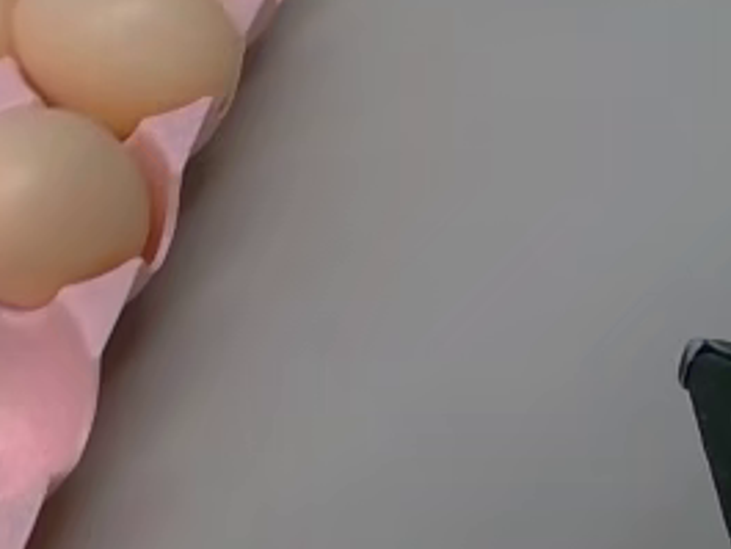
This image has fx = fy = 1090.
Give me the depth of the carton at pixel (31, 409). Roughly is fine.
The camera is 0.19 metres from the carton at pixel (31, 409).
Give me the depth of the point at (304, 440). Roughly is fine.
The camera is 0.20 metres from the point at (304, 440).
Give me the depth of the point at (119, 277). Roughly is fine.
The camera is 0.19 metres from the point at (119, 277).
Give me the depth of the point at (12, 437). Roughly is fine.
The camera is 0.19 metres from the point at (12, 437).
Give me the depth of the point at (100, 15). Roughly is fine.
The camera is 0.22 metres from the point at (100, 15).
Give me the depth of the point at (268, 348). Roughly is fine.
The camera is 0.22 metres from the point at (268, 348).
